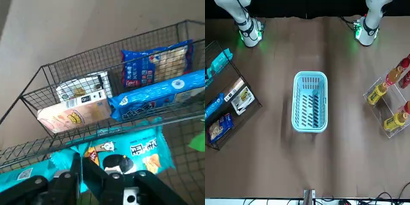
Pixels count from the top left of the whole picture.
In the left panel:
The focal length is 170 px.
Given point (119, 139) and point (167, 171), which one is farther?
point (167, 171)

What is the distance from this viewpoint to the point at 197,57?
1.614 feet

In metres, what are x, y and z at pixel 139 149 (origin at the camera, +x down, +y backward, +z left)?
(0.047, -0.166, -0.037)

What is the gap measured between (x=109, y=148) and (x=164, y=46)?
1.370 ft

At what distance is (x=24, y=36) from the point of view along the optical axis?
487 mm

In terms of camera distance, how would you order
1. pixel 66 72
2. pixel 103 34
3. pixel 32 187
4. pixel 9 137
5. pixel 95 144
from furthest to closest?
pixel 9 137, pixel 66 72, pixel 103 34, pixel 95 144, pixel 32 187

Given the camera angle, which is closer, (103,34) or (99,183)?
(99,183)

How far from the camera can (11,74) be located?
52.2 cm

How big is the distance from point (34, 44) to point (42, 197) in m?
0.500

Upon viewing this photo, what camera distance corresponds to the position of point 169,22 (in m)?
0.468

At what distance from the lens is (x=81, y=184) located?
12.7cm

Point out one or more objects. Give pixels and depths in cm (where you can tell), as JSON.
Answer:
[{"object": "black wire rack", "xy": [42, 81]}, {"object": "teal chips bag", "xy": [132, 155], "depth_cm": 16.5}]

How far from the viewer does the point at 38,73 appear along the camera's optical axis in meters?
0.518

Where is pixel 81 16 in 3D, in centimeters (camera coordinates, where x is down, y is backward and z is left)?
(-24.5, -46.9, 5.9)

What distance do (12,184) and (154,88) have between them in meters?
0.282

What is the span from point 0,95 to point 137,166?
0.547m

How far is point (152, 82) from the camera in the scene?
47.1cm

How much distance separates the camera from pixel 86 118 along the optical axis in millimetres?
371
